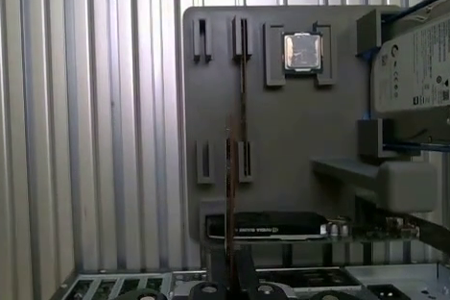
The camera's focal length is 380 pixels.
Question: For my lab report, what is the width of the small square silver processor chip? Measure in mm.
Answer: 33 mm

